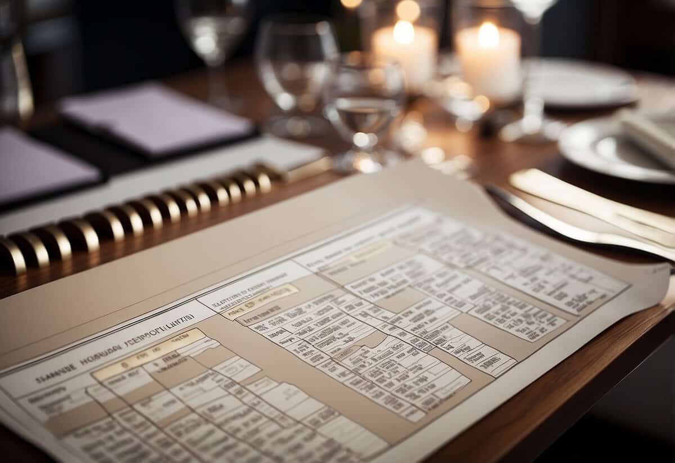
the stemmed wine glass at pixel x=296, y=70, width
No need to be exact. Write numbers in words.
Eight centimetres
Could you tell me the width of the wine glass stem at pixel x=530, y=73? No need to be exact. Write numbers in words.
One centimetre
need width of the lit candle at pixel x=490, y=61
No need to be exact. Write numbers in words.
Seven centimetres
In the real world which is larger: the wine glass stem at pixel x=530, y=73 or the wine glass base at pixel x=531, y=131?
The wine glass stem
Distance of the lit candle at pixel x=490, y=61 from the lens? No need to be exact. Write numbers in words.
One hundred nineteen centimetres
